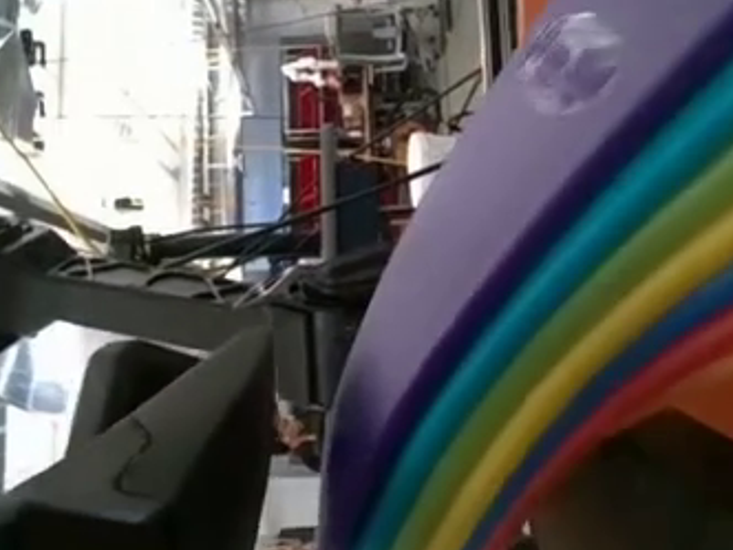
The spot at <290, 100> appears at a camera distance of 4.49m.
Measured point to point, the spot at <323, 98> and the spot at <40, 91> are 1.69m apart.
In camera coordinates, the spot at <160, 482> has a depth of 0.06m.
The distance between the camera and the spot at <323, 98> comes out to 4.54m.
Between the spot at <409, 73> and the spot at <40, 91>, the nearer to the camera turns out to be the spot at <40, 91>.
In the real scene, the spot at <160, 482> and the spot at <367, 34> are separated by 4.74m, point to point.
